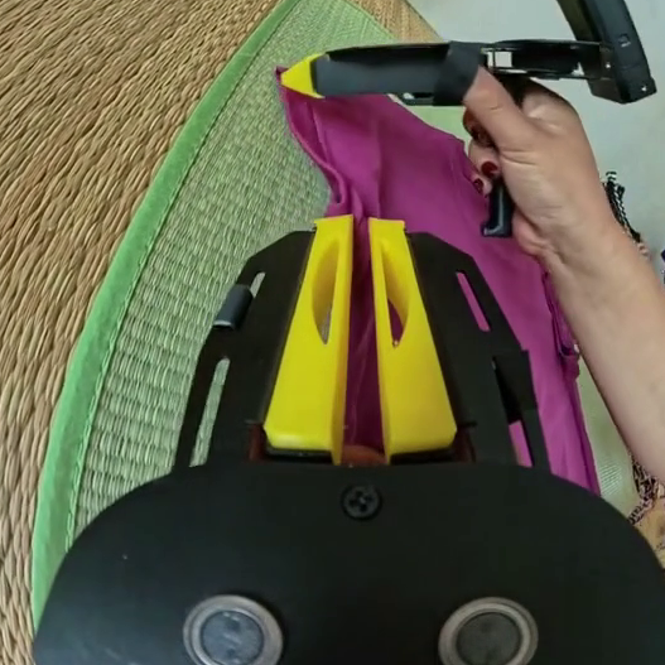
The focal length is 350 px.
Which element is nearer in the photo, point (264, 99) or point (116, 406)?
point (116, 406)

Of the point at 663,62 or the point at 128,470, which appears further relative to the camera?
the point at 663,62

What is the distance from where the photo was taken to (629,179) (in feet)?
2.92

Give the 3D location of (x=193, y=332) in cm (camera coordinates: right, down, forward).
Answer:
(-6.6, 0.2, 16.6)

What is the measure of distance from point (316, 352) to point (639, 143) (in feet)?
4.27

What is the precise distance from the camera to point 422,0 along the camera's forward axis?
0.53 m

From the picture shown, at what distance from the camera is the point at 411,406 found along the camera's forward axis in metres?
0.07

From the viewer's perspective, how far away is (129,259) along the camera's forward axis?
5.87 inches

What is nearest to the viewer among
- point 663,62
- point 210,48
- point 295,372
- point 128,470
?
point 295,372

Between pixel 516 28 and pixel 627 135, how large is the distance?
0.54 metres

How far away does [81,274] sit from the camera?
0.444 ft

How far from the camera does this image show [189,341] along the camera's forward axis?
165 mm

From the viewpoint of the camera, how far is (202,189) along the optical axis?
0.592ft

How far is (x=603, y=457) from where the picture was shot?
0.60 metres

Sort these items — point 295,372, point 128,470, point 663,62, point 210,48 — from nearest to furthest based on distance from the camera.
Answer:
point 295,372, point 128,470, point 210,48, point 663,62

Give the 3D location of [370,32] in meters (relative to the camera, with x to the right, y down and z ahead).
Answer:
(0.047, -0.414, 0.373)

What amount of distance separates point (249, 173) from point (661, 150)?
134.2cm

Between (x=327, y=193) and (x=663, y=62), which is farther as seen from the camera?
(x=663, y=62)

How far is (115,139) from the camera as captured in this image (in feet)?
0.49

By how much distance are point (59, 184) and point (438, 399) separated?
178mm

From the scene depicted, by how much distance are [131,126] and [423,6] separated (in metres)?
0.78

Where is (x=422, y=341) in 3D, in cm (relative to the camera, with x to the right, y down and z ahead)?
(2.1, 0.3, 8.3)

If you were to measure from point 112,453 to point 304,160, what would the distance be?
0.724 ft
